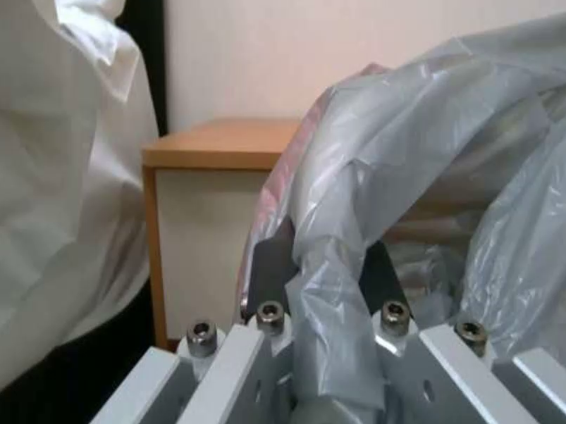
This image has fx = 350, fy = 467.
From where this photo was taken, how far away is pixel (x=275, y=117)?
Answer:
Looks like 646mm.
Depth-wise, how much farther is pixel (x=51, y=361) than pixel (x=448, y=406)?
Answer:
By about 236mm.
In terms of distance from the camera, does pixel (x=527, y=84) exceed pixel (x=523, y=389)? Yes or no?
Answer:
yes
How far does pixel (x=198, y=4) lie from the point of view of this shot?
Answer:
It's roughly 621mm from the lens.
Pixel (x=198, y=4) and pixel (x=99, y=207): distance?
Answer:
Estimated: 375mm.
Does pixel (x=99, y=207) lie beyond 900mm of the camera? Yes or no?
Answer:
no
